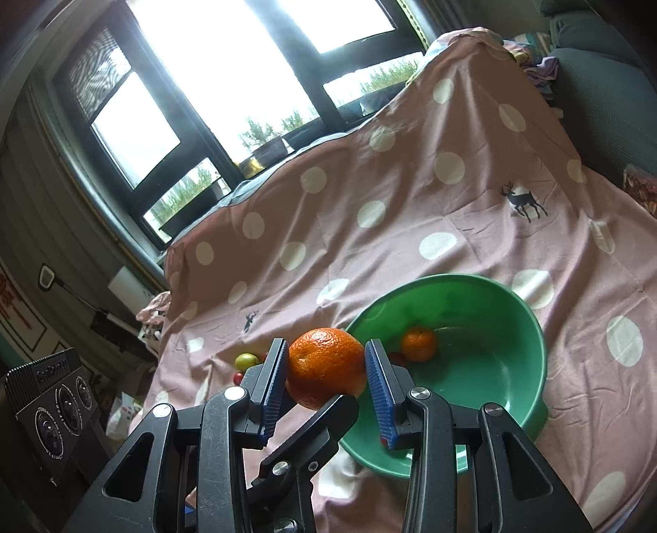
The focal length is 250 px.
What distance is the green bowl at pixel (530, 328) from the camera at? 16.1 centimetres
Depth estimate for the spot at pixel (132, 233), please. 112.0 centimetres
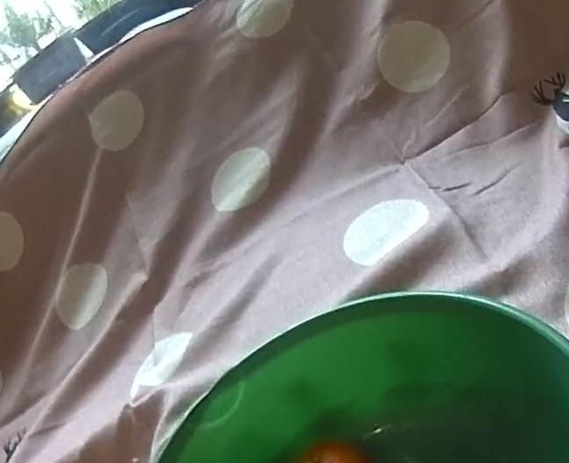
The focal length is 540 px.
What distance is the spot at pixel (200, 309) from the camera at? 43.9 centimetres
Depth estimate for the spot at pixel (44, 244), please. 58.0 centimetres
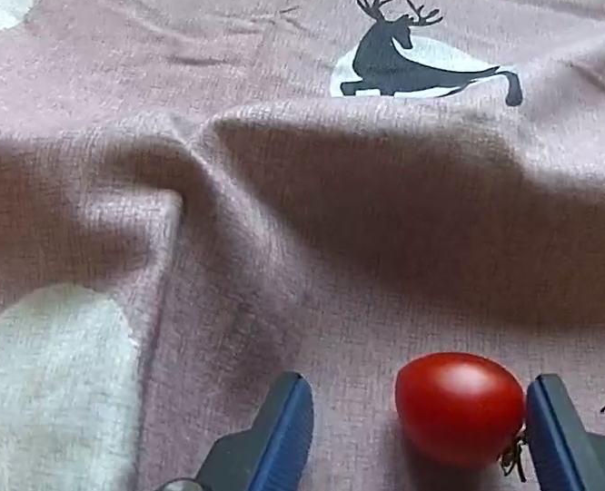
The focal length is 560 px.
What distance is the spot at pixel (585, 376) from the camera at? 14.0 centimetres
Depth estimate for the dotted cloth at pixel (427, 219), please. 14.2 centimetres
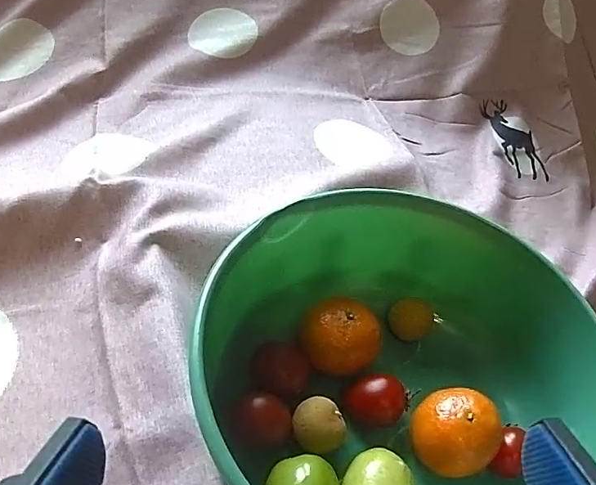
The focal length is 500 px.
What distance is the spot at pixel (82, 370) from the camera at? 22.8 centimetres
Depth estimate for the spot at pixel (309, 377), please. 25.4 centimetres
